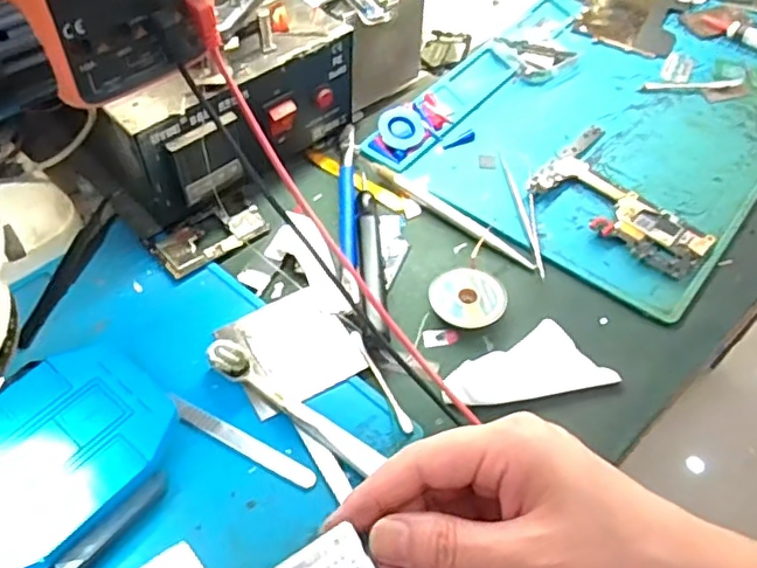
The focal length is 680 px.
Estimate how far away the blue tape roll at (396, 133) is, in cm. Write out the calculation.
Opposite edges: (377, 128), (424, 128)
Actual size across the line of sight ~ 3.5 cm
Apparent size = 424 - 377 = 47 px
Distance from the camera = focal length * actual size / apparent size = 680 * 3.5 / 47 = 50.6 cm
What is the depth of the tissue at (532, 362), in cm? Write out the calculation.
Opposite edges: (460, 398), (613, 369)
Actual size across the line of sight ~ 9.0 cm
Apparent size = sqrt((613 - 460)**2 + (398 - 369)**2) = 156 px
Distance from the camera = focal length * actual size / apparent size = 680 * 9.0 / 156 = 39.2 cm
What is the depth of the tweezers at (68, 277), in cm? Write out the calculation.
Opposite edges: (112, 205), (17, 346)
Actual size across the line of sight ~ 10.5 cm
Apparent size = sqrt((112 - 17)**2 + (346 - 205)**2) = 170 px
Distance from the camera = focal length * actual size / apparent size = 680 * 10.5 / 170 = 42.0 cm
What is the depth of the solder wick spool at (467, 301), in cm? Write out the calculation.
Opposite edges: (428, 298), (507, 298)
Actual size across the line of sight ~ 4.9 cm
Apparent size = 507 - 428 = 79 px
Distance from the camera = focal length * actual size / apparent size = 680 * 4.9 / 79 = 42.2 cm
